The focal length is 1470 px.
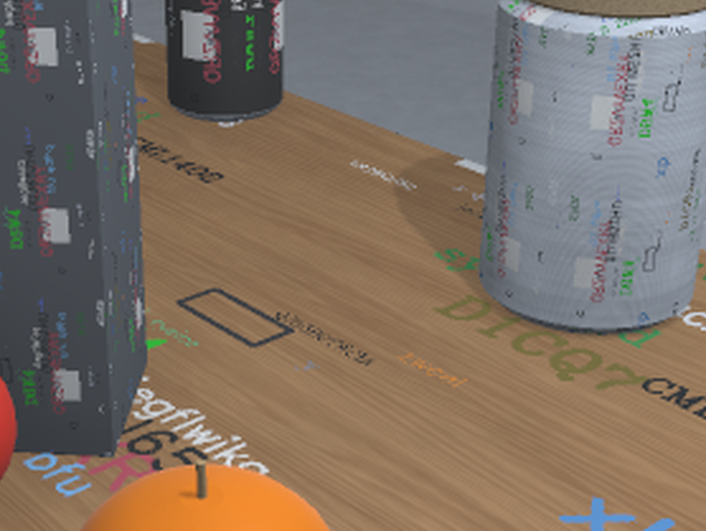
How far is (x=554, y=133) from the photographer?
57.0cm

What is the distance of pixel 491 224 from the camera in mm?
613

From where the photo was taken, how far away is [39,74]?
1.488ft

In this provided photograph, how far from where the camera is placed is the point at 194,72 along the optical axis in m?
0.811

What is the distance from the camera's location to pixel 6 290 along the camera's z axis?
19.16 inches

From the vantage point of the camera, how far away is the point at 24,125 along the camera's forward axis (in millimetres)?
461

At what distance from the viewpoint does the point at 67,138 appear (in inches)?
18.19

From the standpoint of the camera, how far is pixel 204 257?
0.664m
